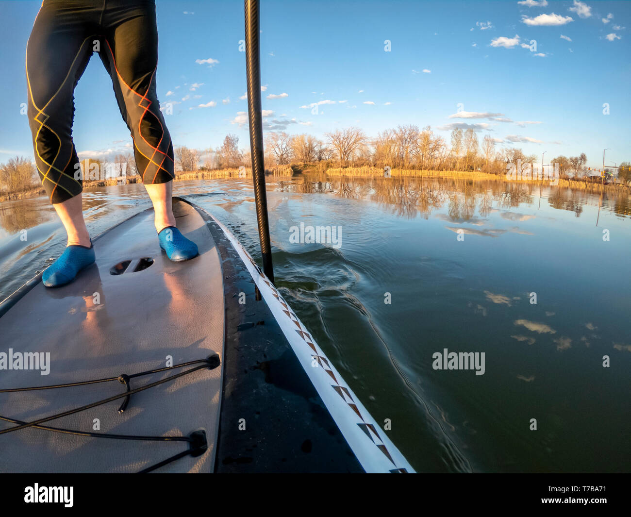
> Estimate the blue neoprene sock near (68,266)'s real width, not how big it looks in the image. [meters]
That'd be about 0.093 m.
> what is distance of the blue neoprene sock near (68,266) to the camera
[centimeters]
Roughly 130.1 cm from the viewpoint.
